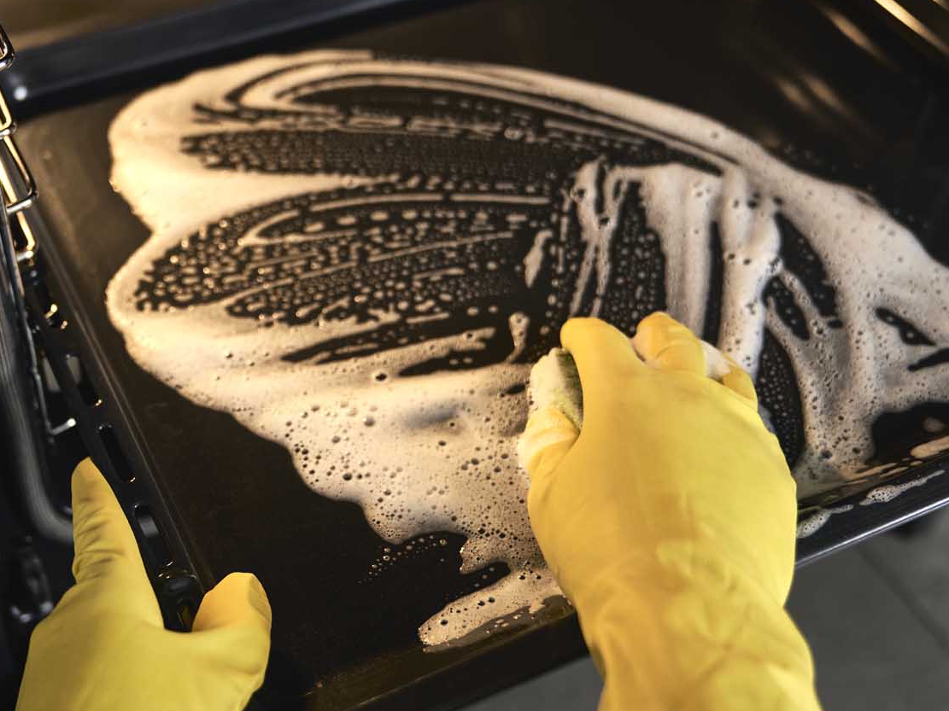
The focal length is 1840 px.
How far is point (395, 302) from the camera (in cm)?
85.3
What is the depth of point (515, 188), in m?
0.907
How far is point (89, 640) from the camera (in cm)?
68.0
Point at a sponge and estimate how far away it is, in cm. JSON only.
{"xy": [569, 395], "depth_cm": 78.0}
